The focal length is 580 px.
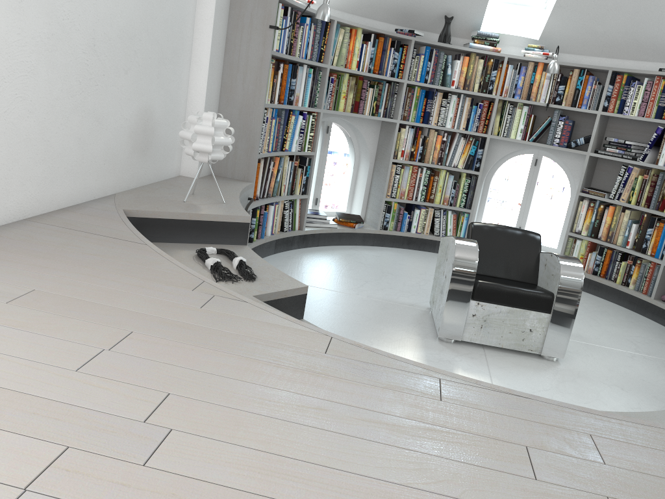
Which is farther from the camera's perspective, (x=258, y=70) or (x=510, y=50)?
(x=510, y=50)

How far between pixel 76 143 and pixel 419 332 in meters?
2.37

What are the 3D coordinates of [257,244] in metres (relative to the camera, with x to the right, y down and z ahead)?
(-0.61, 0.10, 4.71)

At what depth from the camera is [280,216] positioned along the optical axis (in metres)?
5.02

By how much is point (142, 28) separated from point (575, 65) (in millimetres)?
3955

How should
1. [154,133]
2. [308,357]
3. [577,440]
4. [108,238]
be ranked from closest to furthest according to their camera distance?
1. [577,440]
2. [308,357]
3. [108,238]
4. [154,133]

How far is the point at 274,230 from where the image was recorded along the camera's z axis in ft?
16.3

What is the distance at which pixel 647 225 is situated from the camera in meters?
5.04

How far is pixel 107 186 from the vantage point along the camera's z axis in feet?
10.4

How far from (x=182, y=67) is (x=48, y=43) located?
1.41m

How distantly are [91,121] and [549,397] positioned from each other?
2.86m

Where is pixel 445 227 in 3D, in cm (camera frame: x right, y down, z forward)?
(117, -5, 598)

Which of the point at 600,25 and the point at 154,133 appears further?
the point at 600,25

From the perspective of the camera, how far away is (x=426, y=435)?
1381 millimetres

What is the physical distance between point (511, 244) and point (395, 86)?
2186 millimetres

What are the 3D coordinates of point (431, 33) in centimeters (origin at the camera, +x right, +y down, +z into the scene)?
(99, -199, 578)

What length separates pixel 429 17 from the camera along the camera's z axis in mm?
5552

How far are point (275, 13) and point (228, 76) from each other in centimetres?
56

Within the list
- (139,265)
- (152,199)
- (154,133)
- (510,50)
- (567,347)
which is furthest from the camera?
(510,50)

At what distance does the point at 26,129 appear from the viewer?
8.01 feet

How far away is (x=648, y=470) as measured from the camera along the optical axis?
1386 millimetres

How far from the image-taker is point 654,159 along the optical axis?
5.17 m

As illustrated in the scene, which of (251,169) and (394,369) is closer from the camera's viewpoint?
(394,369)
